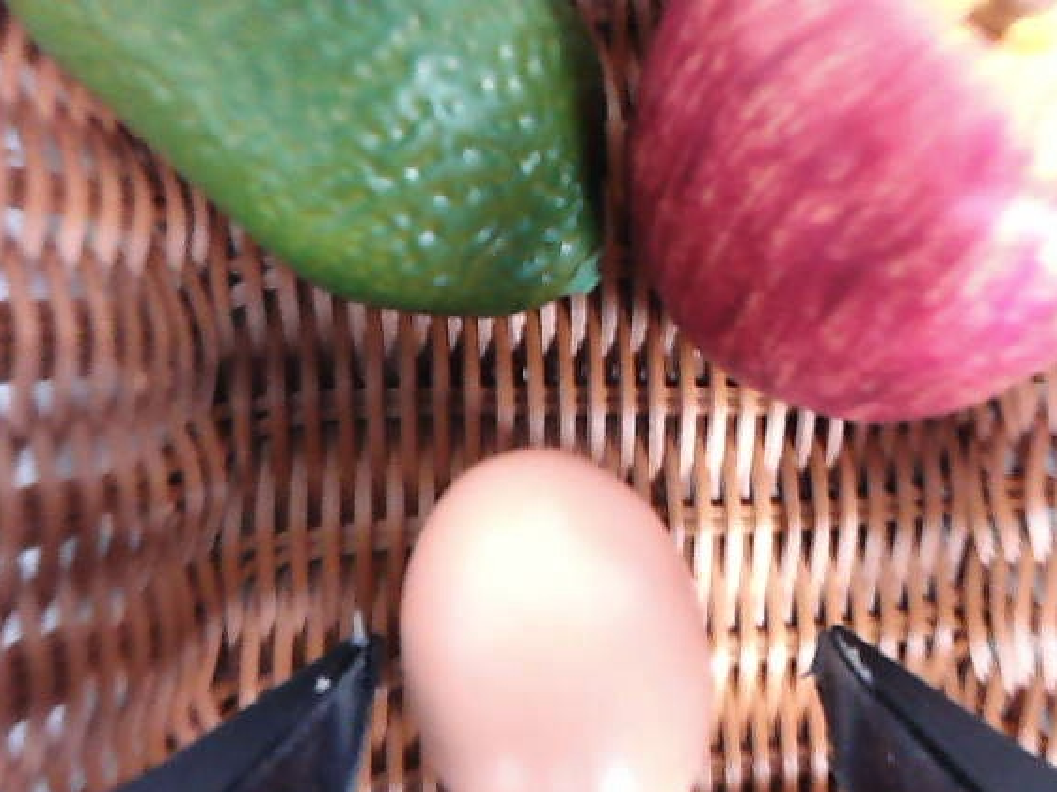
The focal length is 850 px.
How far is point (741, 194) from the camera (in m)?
0.091
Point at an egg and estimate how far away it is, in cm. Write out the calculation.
Pixel: (555, 640)
Edge pixels: (404, 680), (707, 646)
Apparent size = sqrt((707 - 404)^2 + (680 - 646)^2) = 305 px
Real size ≈ 4.2 cm
Distance from the camera = focal length * real size / apparent size = 850 * 4.2 / 305 = 11.7 cm
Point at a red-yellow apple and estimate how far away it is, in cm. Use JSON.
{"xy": [903, 202], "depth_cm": 8.3}
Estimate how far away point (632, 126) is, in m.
0.111
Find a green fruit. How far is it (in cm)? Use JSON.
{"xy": [401, 145], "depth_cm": 9.8}
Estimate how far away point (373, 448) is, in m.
0.143
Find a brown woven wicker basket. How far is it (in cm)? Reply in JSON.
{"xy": [226, 443], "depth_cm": 13.9}
